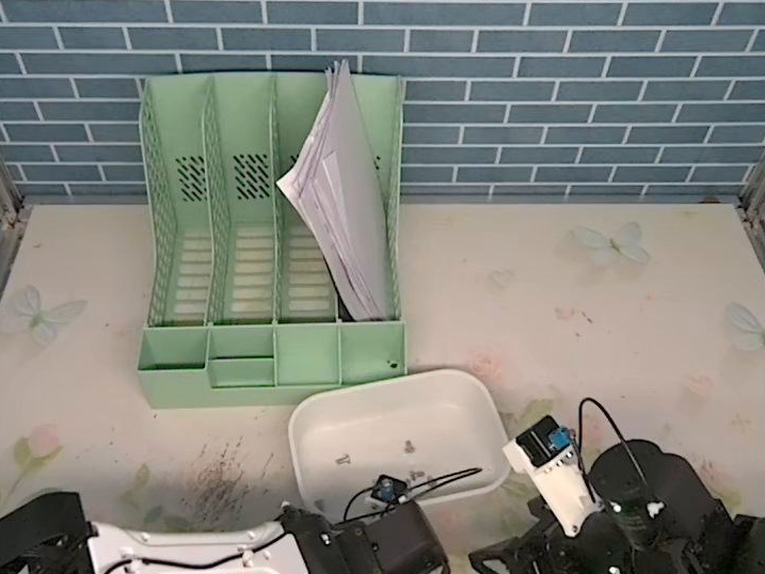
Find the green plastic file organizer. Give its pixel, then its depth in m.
(240, 302), 1.104 m
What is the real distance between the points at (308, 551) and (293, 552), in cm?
1.6
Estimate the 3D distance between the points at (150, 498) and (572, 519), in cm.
49.9
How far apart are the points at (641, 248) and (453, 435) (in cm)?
43.8
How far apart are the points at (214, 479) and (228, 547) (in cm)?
39.8
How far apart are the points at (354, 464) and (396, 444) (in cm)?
5.7
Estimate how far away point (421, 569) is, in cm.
66.7
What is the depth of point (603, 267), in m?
1.16
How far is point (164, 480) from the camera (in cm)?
92.8
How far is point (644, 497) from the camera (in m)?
0.55
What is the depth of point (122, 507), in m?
0.91
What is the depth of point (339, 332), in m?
0.97
